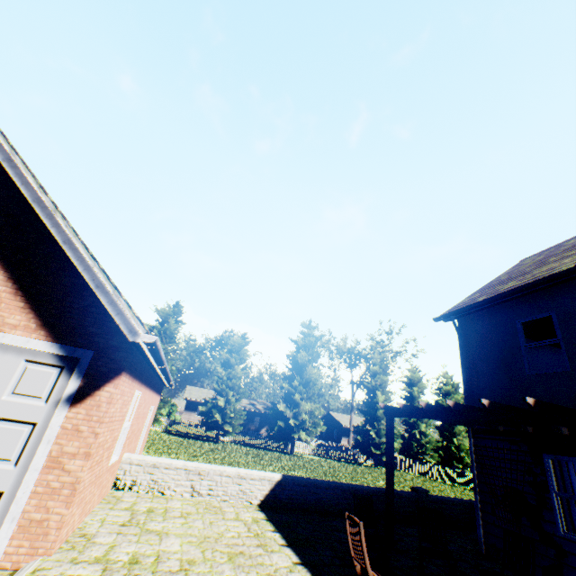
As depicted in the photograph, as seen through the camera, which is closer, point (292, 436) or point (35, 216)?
point (35, 216)

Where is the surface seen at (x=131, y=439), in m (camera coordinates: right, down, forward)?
(-4.68, 4.55, 8.64)

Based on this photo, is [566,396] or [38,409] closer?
[38,409]

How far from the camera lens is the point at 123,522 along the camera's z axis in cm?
589

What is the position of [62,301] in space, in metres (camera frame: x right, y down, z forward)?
(-4.20, 0.26, 5.37)

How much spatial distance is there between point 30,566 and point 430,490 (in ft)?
69.4

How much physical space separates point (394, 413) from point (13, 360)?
844 cm

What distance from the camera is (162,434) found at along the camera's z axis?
25422mm

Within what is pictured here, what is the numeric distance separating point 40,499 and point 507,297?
1169 cm

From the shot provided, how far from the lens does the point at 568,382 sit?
7.03 metres

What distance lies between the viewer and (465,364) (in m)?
9.84

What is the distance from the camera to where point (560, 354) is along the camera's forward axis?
1157 cm

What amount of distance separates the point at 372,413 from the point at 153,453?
24210mm

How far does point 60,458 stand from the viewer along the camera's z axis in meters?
4.56

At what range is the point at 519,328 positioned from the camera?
846 centimetres

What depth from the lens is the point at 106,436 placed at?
5.35m

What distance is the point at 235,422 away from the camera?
26531 millimetres

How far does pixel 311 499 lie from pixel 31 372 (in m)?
8.36

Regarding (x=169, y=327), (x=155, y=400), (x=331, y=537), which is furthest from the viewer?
(x=169, y=327)

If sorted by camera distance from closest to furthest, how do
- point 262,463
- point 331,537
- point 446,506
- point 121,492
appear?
1. point 331,537
2. point 121,492
3. point 446,506
4. point 262,463

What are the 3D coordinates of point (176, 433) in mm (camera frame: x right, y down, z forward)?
(-11204, 14652, 29031)

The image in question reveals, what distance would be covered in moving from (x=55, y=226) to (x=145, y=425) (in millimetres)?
9527
